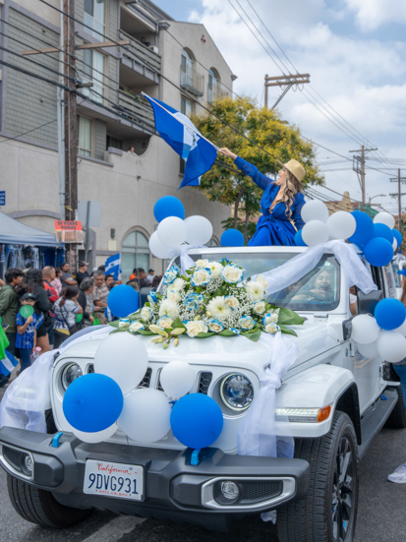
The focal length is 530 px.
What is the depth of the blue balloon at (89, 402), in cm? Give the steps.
Opposite edges: (62, 402), (123, 402)
Real size: about 29.3 cm
Size in the image = 123 - 62 = 61 px
Depth = focal length * real size / size in the image = 530 * 29.3 / 61 = 254.6 cm
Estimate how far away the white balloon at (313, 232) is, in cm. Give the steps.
Opposite edges: (301, 233), (329, 233)
Real size: about 22.5 cm
Size in the image = 329 - 301 = 28 px
Depth = focal length * real size / size in the image = 530 * 22.5 / 28 = 425.9 cm
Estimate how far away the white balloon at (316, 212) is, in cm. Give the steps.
Opposite edges: (300, 211), (328, 211)
Real size: about 25.8 cm
Size in the image = 328 - 300 = 28 px
Depth = focal length * real size / size in the image = 530 * 25.8 / 28 = 488.4 cm
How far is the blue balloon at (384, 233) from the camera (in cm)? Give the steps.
Opposite edges: (373, 228), (393, 236)
Real size: about 19.7 cm
Size in the image = sqrt((393 - 373)^2 + (236 - 228)^2) = 22 px
Depth = focal length * real size / size in the image = 530 * 19.7 / 22 = 474.6 cm
